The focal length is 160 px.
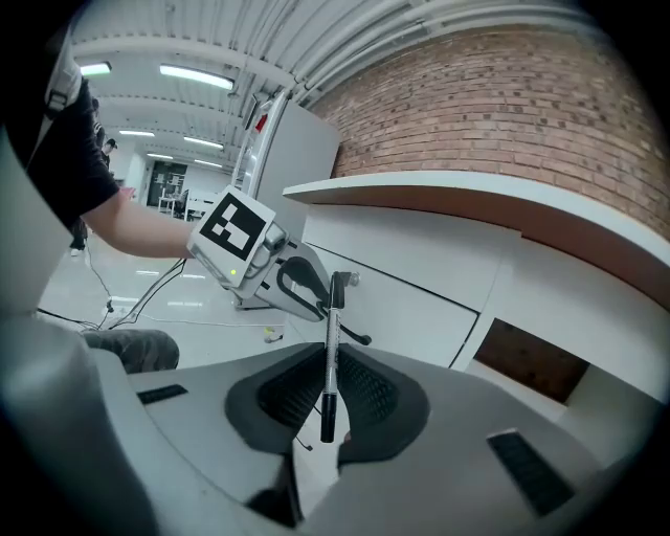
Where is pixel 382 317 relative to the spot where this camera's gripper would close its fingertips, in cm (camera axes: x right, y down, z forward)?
(6.8, 1.1, 8.1)

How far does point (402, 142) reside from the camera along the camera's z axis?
30.24 inches

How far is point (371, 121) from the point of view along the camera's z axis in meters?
0.949

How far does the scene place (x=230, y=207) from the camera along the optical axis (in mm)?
140

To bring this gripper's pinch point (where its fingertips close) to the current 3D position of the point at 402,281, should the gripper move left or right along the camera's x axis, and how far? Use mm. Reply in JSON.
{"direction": "right", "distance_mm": 85}

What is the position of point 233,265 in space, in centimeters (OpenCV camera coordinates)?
(-9.9, -0.1, 14.2)

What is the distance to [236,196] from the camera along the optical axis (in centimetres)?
14.4

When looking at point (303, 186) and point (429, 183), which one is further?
point (303, 186)

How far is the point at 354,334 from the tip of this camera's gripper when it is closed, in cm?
11.3

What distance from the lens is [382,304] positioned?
18.9cm

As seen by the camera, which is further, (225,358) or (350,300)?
(225,358)

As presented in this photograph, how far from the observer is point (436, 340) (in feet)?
0.452

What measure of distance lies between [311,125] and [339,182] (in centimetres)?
120.4

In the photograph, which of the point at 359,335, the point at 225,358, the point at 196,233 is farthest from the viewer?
the point at 225,358

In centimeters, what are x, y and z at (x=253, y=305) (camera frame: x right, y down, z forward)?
(-60.6, 29.7, 111.0)

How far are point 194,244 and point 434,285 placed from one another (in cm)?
23.8

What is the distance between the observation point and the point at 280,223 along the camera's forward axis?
1050mm

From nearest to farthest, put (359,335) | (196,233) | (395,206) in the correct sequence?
(196,233)
(395,206)
(359,335)

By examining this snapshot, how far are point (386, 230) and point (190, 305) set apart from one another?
4.404 ft

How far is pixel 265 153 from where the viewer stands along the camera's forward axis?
0.824 metres

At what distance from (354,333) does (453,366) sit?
127 millimetres

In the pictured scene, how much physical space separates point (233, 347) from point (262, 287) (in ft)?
2.692

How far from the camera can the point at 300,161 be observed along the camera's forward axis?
981 mm

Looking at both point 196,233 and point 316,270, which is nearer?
point 196,233

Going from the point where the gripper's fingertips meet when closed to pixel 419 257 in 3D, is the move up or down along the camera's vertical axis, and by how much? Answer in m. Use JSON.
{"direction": "up", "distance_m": 0.063}

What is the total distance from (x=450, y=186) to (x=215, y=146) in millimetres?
6072

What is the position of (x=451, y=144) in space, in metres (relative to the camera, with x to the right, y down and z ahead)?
(0.583, -0.599, 0.559)
